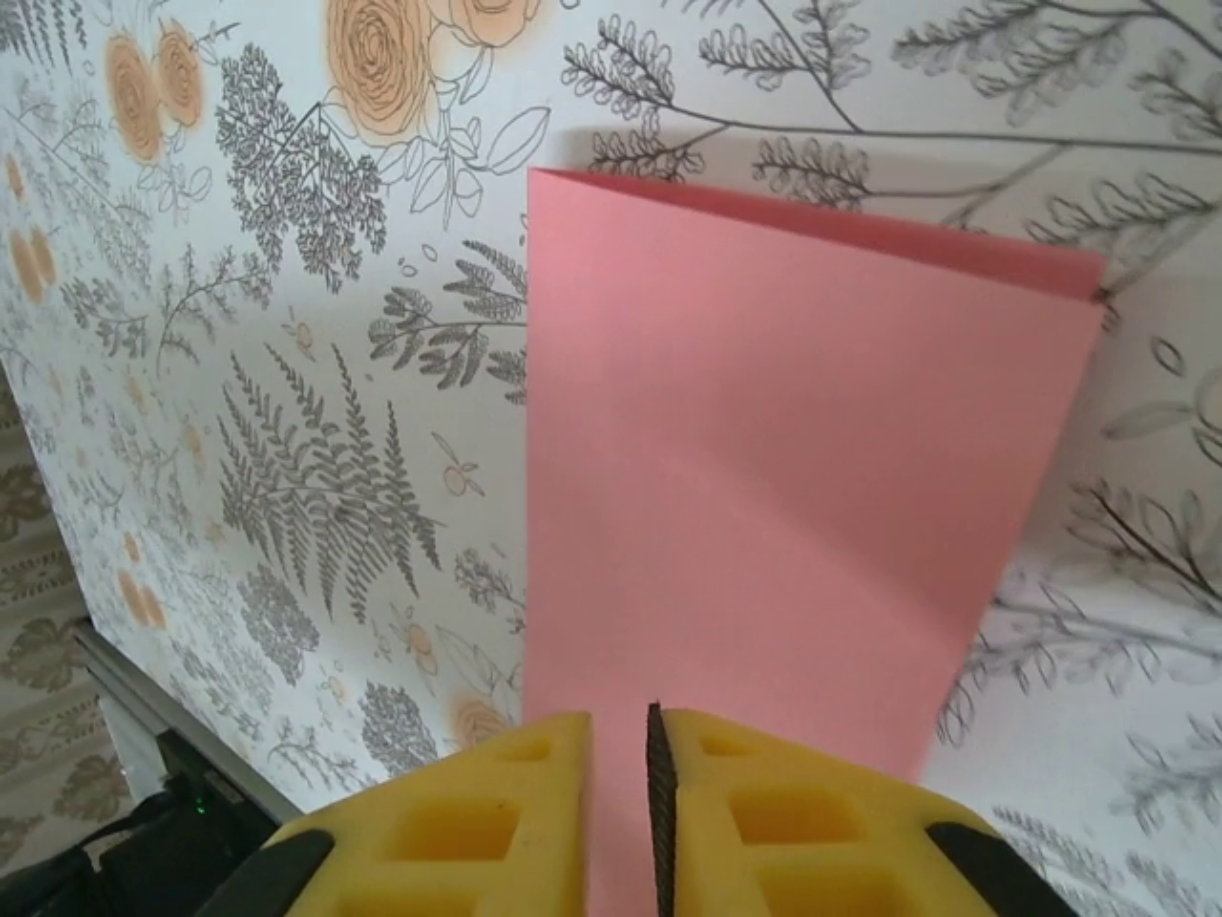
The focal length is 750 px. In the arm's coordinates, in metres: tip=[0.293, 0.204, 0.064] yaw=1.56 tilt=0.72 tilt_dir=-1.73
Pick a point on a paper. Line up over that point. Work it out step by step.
Paper: at (783, 478)
Where the gripper would land: (802, 596)
Offset right in the image ≈ -0.004 m
Offset up in the image ≈ 0.021 m
Image right, in the arm's axes = (cos(yaw), sin(yaw)) = (cos(1.56), sin(1.56)) = (0.011, 1.000)
Image up, in the arm's axes = (-sin(yaw), cos(yaw)) = (-1.000, 0.011)
Move = offset right * image right + offset up * image up = -0.004 * (0.011, 1.000) + 0.021 * (-1.000, 0.011) = (-0.021, -0.004) m
Target = tip + move = (0.293, 0.204) + (-0.021, -0.004) = (0.272, 0.200) m
Distance to move = sqrt((-0.021)^2 + (-0.004)^2) = 0.021 m
Lined up before the move (within 0.02 m)? 0.021 >= 0.02, so no
